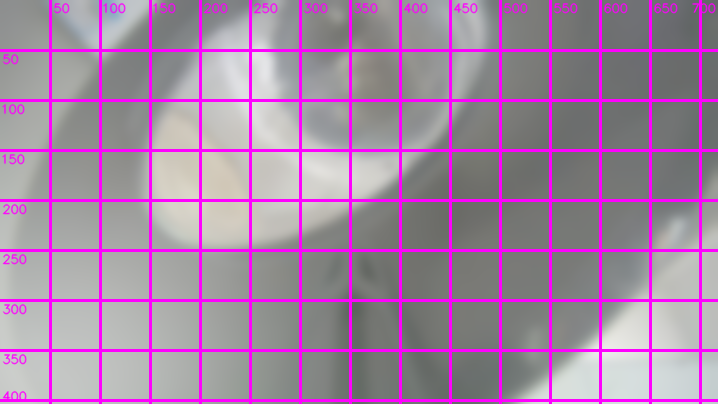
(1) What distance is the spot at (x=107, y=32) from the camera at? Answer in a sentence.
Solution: The spot at (x=107, y=32) has a depth from the camera of 40.5 cm.
